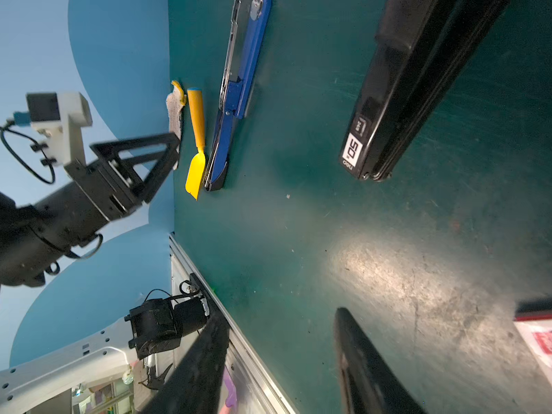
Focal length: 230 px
The estimated depth of the black stapler located at (398, 93) from the camera is 5.2 inches.
Seen from the camera, pixel (444, 228) lies at a depth of 6.3 inches.
The photo places pixel (540, 36) at a depth of 4.5 inches.
From where the picture was taken, pixel (333, 43) is about 8.1 inches away.
